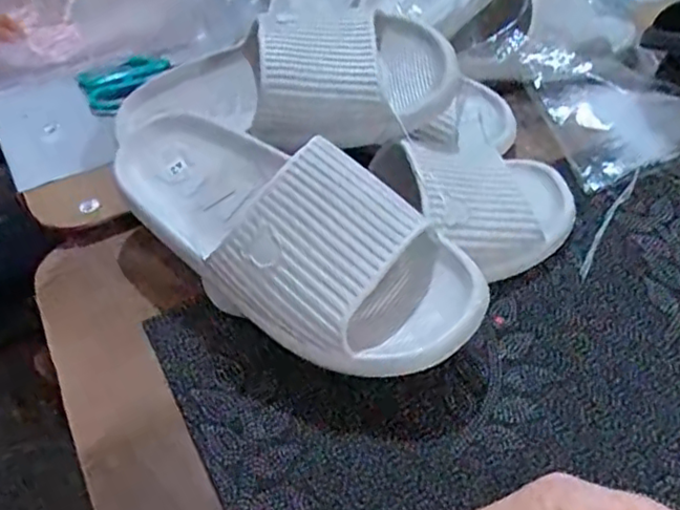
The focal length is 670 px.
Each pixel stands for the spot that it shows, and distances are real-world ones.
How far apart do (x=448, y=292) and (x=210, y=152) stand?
193 millimetres

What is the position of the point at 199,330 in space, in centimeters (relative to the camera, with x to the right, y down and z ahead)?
(-9.3, 5.0, 44.6)

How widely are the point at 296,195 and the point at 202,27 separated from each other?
38.2cm

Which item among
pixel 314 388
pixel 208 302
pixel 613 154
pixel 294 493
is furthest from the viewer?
pixel 613 154

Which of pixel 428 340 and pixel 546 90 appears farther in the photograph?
pixel 546 90

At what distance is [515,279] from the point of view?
470 millimetres

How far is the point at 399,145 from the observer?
465mm

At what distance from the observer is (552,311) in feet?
1.49

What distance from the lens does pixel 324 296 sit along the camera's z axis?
1.241 ft

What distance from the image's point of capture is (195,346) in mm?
436

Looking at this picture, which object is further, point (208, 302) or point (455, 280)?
point (208, 302)

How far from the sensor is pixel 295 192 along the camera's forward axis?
384 millimetres

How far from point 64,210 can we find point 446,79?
305 millimetres

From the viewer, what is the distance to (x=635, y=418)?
401 mm

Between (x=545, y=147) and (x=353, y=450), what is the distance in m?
0.33

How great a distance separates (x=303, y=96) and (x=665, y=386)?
0.30m

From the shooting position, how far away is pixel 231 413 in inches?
15.86

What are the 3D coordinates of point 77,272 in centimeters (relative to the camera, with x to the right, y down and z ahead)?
(-19.3, 1.3, 49.3)

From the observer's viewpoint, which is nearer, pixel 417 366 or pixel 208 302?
pixel 417 366

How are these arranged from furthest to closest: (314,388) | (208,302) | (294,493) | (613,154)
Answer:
(613,154) → (208,302) → (314,388) → (294,493)

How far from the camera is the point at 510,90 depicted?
62.5 centimetres

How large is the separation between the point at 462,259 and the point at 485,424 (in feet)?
0.32

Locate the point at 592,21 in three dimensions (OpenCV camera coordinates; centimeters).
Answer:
(25.4, -23.5, 67.5)
